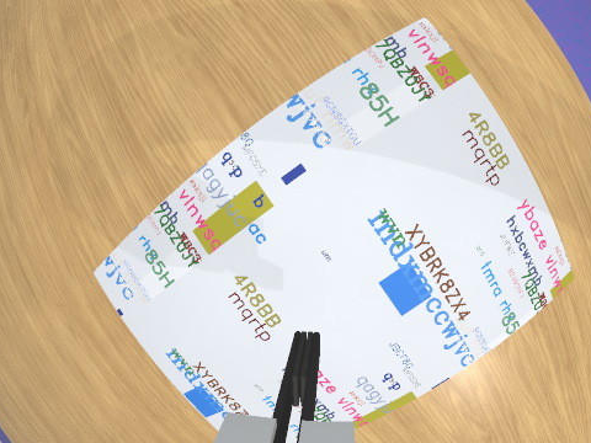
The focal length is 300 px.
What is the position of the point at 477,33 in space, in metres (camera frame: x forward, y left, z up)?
(0.143, -0.113, 0.122)

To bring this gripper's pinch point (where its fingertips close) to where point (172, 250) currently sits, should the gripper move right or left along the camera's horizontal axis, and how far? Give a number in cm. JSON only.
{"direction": "left", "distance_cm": 8.5}

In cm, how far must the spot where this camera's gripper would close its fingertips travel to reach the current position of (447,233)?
10.3

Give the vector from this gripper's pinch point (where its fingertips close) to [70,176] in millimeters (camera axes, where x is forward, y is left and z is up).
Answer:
(73, 185, 88)

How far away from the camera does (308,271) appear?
17.5 cm

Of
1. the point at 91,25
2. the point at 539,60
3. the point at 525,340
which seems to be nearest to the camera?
the point at 539,60

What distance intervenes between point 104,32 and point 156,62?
2.95 inches

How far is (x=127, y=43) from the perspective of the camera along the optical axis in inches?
6.95

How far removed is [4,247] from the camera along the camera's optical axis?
22.3cm

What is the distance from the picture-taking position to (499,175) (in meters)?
0.152

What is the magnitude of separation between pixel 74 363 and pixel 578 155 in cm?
46.1

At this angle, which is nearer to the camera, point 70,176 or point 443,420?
point 443,420

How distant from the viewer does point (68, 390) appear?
0.231 meters

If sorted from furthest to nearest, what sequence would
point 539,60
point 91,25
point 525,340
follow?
point 91,25, point 525,340, point 539,60

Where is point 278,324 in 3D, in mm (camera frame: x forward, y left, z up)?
(182, 11, -64)

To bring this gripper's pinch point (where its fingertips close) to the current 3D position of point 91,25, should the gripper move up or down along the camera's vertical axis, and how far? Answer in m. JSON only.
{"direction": "up", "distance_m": 0.218}

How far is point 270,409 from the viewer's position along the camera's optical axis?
192mm

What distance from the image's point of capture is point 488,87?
5.78 inches

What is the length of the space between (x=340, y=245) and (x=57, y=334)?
0.283 meters

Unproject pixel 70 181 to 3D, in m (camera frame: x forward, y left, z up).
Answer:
(0.196, 0.181, 0.031)

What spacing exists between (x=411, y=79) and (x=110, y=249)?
0.232 meters

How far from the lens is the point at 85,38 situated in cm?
18.2

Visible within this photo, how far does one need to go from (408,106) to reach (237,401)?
0.231 metres

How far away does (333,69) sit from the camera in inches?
6.30

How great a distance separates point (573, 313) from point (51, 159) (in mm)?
438

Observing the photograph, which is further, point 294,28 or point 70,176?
point 70,176
